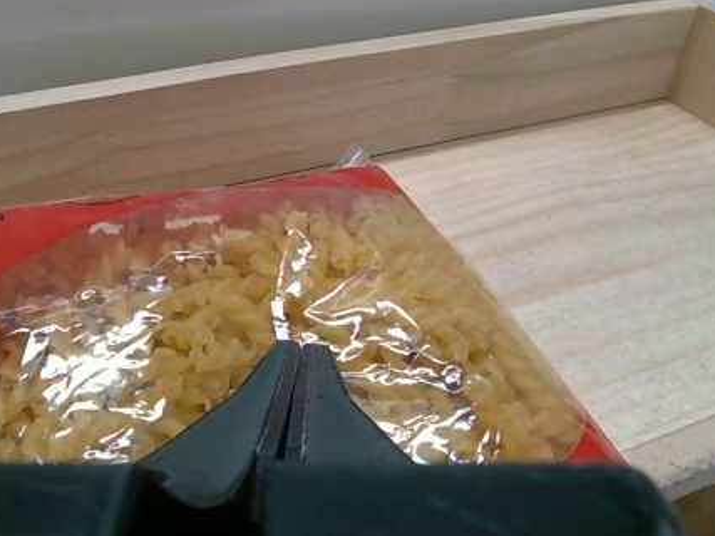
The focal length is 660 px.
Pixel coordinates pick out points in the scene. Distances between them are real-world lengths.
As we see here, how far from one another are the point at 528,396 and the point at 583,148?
8.01 inches

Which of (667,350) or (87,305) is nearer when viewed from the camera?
(87,305)

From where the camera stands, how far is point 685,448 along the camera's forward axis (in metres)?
0.193

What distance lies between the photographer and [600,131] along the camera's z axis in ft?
1.098

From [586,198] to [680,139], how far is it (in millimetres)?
80

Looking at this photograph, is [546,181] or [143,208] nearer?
[143,208]

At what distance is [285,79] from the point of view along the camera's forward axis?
0.269 metres

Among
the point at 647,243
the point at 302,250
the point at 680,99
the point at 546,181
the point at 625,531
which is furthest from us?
the point at 680,99

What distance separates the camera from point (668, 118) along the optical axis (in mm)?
348

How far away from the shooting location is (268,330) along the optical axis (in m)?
0.149

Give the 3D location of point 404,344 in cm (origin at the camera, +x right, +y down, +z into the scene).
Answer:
(1.1, 1.8, 15.2)

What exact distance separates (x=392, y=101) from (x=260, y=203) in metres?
0.137

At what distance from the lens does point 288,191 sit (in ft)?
0.605

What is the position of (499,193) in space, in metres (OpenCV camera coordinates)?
(0.061, -0.032, 0.290)

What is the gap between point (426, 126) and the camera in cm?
31.1

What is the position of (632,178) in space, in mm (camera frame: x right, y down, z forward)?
(123, -40, 303)

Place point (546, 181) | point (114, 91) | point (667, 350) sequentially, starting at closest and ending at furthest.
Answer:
point (667, 350)
point (114, 91)
point (546, 181)

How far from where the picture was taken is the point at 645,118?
0.347 m

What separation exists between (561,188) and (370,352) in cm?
17.8

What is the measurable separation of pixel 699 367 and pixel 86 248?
0.190m

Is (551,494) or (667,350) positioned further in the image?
(667,350)

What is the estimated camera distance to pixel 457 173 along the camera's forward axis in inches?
11.87

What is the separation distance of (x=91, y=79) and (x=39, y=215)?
0.469 ft
